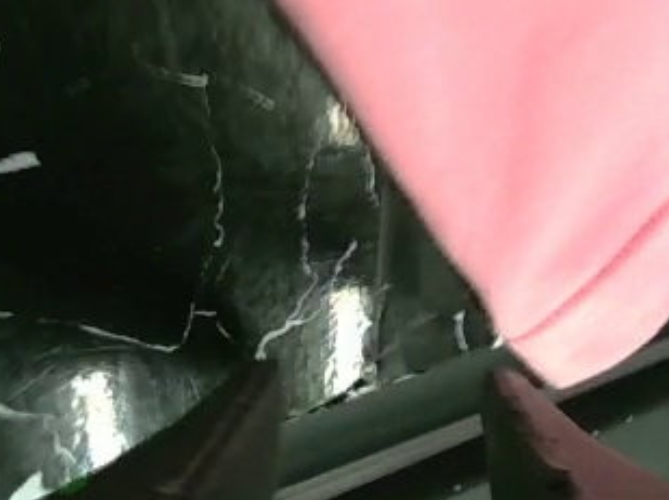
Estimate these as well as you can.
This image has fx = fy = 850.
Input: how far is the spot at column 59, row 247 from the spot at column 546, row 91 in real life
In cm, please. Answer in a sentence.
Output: The vector from the spot at column 546, row 91 to the spot at column 59, row 247 has a length of 8.6 centimetres.
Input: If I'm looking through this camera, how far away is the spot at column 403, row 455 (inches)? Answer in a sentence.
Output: The spot at column 403, row 455 appears at a camera distance of 7.9 inches.
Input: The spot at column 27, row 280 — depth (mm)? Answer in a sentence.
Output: The spot at column 27, row 280 sits 126 millimetres from the camera.
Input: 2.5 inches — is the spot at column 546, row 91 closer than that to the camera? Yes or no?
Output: No.
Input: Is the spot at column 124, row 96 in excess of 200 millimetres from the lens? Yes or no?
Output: No.
